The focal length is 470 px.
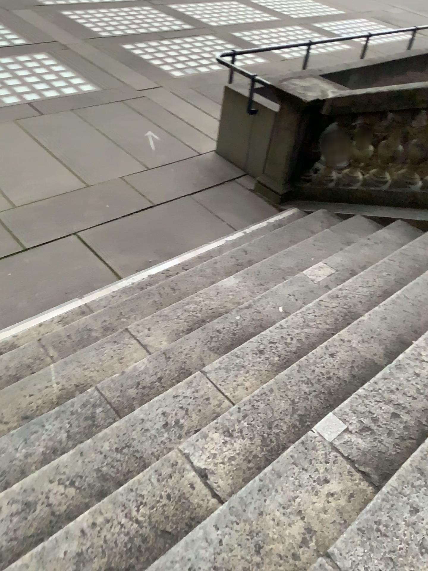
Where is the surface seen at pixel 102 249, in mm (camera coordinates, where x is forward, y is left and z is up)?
(4047, 949, 254)

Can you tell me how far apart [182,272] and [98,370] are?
1292 millimetres

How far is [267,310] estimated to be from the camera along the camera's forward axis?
9.71ft

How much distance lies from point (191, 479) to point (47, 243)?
2.85 meters

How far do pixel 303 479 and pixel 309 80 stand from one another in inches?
156

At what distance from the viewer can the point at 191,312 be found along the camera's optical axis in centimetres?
303

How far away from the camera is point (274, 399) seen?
207 cm

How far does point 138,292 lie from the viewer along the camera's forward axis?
343 centimetres

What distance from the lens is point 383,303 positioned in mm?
2617

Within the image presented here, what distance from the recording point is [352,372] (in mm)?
2244

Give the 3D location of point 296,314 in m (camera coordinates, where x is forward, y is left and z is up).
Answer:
(2.75, -0.48, -0.20)

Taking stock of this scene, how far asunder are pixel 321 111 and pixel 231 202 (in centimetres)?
123

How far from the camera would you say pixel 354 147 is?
434 cm

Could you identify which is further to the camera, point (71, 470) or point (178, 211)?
point (178, 211)

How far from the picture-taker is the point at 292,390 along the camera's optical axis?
2123 millimetres

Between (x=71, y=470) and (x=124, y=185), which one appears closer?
(x=71, y=470)

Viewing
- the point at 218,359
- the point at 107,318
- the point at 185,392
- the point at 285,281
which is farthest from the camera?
the point at 285,281

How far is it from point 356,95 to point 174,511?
3661 mm

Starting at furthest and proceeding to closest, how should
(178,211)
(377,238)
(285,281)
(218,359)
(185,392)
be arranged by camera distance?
(178,211), (377,238), (285,281), (218,359), (185,392)

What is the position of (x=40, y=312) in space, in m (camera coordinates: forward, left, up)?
(3.36, 1.23, -0.23)

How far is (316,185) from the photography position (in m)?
4.78

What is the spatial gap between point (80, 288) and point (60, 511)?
2142 millimetres
